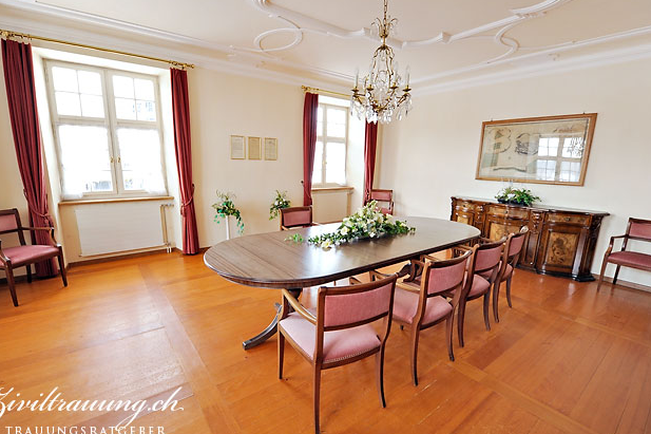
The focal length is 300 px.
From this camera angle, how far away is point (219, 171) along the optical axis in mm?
4546

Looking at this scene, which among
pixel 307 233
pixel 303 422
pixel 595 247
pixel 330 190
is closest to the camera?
pixel 303 422

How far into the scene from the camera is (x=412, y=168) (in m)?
6.04

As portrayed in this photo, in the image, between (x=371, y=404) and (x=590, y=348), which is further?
(x=590, y=348)

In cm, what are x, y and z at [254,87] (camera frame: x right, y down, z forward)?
(-111, -201, 466)

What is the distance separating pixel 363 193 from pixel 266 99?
271 centimetres

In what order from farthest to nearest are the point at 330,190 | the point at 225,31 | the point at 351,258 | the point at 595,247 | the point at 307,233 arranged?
the point at 330,190
the point at 595,247
the point at 225,31
the point at 307,233
the point at 351,258

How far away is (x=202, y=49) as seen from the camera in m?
3.88

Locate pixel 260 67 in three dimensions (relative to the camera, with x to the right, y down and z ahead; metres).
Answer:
(-0.99, -2.25, 4.53)

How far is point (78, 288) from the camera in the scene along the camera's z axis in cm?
320

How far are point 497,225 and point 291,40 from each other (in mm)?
3750

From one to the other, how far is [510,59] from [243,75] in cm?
372

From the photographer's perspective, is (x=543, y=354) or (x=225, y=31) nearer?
(x=543, y=354)

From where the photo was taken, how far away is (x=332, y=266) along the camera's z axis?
6.38ft

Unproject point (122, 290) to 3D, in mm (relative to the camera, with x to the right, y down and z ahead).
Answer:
(-2218, 807, 3194)

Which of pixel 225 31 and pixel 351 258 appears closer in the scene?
pixel 351 258

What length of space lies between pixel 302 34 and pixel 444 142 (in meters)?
3.26

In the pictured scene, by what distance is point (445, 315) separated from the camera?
217 centimetres

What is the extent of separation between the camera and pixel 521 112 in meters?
4.55

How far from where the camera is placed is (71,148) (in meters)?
3.75

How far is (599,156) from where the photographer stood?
155 inches

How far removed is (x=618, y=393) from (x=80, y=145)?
577 centimetres

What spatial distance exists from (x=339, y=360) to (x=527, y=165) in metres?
4.37
